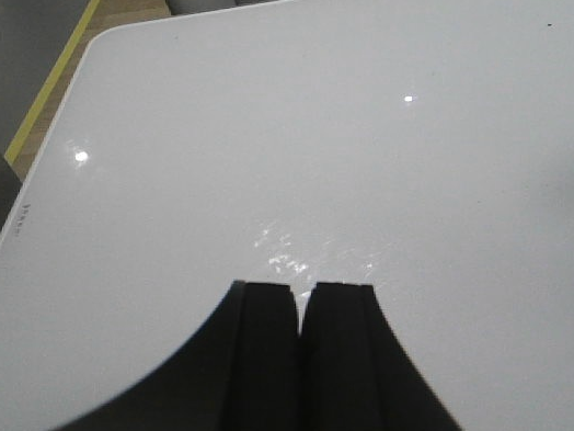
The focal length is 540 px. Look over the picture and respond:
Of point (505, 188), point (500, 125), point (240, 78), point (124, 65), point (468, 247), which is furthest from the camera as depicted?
point (124, 65)

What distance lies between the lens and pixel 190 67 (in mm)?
727

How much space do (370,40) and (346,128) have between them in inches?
7.02

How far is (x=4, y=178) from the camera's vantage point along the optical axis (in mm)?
750

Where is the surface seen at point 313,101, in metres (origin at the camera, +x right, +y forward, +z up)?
(0.032, 0.627, 0.134)

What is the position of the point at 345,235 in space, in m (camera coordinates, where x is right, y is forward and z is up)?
(0.053, 0.484, -0.018)

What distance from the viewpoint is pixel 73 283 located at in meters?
0.51

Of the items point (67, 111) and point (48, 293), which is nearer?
point (48, 293)

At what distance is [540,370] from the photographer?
0.37m

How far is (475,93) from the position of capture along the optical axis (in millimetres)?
582

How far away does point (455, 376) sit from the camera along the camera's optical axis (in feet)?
1.25

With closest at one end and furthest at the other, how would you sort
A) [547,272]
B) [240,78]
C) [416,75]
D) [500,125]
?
1. [547,272]
2. [500,125]
3. [416,75]
4. [240,78]

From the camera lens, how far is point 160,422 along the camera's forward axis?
68 mm

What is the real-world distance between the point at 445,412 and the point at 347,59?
638mm

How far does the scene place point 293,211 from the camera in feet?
1.70

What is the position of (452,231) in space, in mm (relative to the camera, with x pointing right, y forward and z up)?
(144, 464, -14)

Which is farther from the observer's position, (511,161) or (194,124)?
(194,124)

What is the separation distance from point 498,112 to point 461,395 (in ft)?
1.02

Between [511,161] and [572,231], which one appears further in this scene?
[511,161]

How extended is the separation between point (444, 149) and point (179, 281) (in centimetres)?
28.7

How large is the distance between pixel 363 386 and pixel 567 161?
485mm

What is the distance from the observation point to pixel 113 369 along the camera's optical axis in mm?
439

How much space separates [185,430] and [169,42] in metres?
0.78
